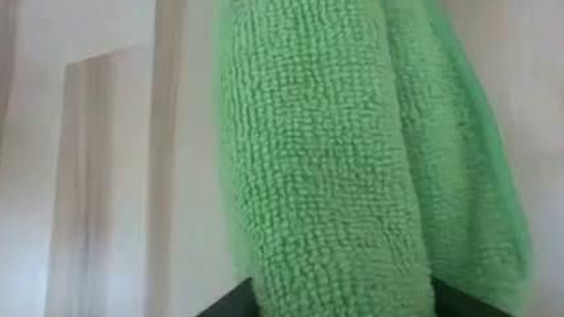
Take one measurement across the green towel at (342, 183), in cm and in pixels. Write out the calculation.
Physical span ~ 7.1 cm
Edges: (225, 202), (505, 159)
Span in the image = sqrt((505 - 225)**2 + (202 - 159)**2) = 283 px
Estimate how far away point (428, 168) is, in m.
0.107
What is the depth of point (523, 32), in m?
0.119
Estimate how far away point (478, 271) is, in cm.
10.4
